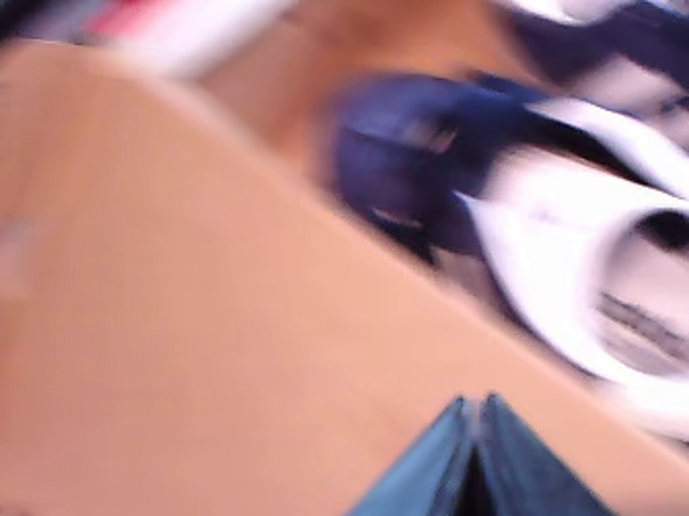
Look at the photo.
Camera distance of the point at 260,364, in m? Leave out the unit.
0.312
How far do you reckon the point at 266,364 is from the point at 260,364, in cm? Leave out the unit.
0.3
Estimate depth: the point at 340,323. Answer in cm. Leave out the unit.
29.1
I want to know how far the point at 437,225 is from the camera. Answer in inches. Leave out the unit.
13.7
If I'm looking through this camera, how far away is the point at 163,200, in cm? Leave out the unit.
35.5
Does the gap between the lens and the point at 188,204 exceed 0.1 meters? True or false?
True.
